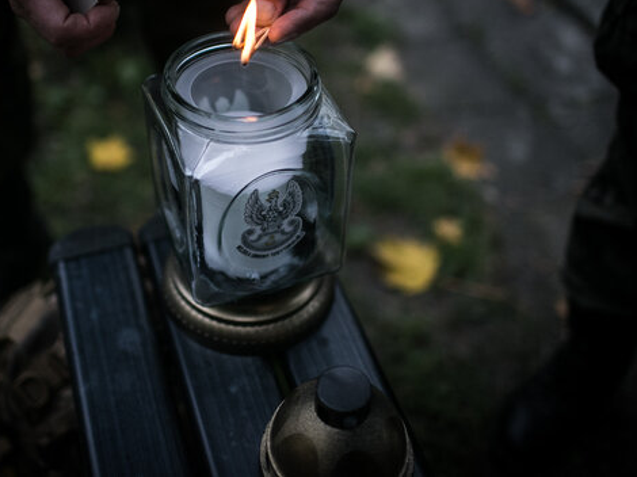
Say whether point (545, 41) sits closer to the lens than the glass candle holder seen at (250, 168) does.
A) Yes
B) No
B
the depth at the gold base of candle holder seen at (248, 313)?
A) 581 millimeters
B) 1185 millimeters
A
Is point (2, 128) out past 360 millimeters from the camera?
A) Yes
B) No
A
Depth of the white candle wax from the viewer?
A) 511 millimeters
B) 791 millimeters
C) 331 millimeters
A
